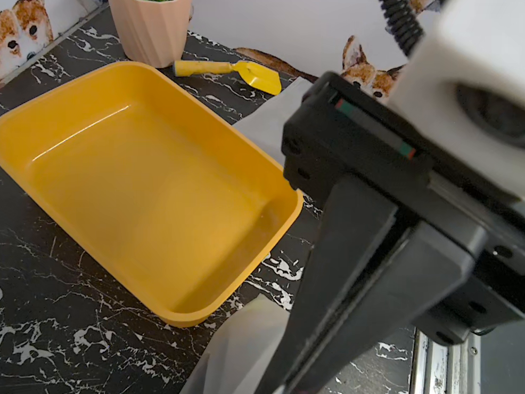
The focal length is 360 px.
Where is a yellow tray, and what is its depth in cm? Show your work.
Location: (167, 195)
Edges: (52, 90), (252, 271)
Apparent size = √((252 − 52)² + (271 − 90)²) = 270 px
Real size ≈ 34.4 cm
Distance from the camera = focal length × real size ÷ apparent size = 360 × 34.4 ÷ 270 = 45.9 cm
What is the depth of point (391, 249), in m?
0.110
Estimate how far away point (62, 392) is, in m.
0.367
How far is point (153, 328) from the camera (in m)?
0.418
